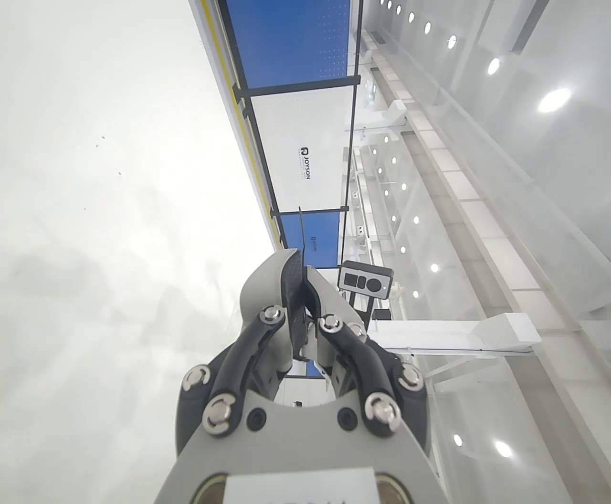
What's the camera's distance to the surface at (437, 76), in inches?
roughly 166.0 inches
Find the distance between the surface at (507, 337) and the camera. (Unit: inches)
roughly 104.7 inches
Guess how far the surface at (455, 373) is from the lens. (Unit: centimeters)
roughly 372.8 centimeters
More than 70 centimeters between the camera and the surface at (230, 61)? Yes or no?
yes
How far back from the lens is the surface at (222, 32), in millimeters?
roughly 1598 millimeters
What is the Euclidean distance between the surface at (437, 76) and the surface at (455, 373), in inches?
roughly 224.9 inches
